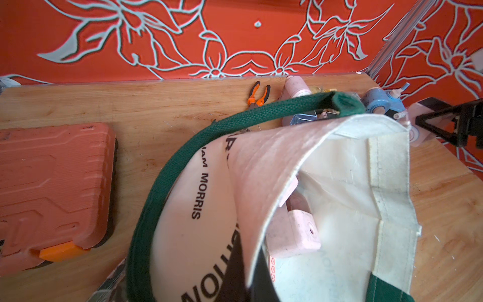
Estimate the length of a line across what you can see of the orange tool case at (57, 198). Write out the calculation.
Real size ≈ 19.0 cm
Edge pixels: (57, 126), (57, 261)
Size in pixels = 261 - 126 = 135 px
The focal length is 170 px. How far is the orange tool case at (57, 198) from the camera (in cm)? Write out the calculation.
Depth = focal length · real size / size in pixels = 170 · 19.0 / 135 = 23.9 cm
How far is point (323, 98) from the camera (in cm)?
13.3
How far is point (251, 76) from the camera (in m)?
0.56
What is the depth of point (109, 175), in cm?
27.0
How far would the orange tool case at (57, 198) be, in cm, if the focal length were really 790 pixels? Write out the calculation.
Depth = focal length · real size / size in pixels = 790 · 19.0 / 135 = 111.2 cm
